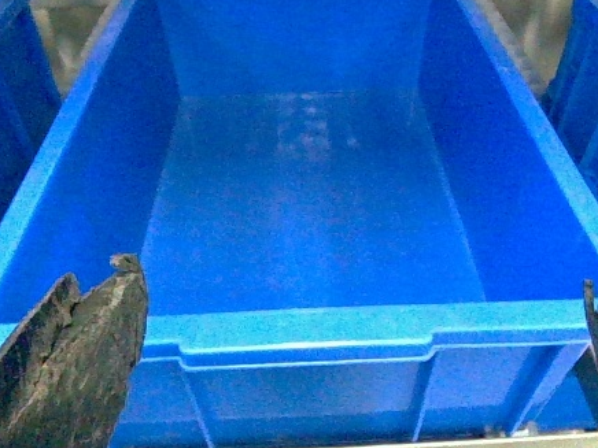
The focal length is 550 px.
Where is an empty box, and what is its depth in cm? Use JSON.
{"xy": [295, 332], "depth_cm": 26.1}
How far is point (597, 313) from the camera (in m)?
0.102
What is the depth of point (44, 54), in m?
0.648
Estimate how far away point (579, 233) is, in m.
0.318
